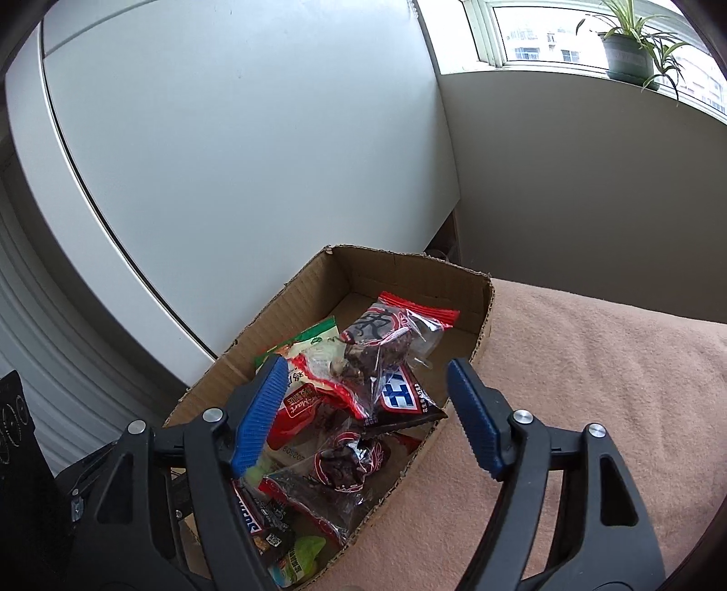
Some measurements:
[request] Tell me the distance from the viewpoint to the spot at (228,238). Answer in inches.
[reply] 9.2 in.
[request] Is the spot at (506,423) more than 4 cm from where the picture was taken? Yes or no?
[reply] Yes.
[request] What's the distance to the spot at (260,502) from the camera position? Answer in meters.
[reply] 0.148 m.
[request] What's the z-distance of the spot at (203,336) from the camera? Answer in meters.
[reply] 0.230 m.
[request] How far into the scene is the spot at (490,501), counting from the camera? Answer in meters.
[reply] 0.126 m.
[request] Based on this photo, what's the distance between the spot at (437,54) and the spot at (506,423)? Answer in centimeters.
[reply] 66.0 cm.
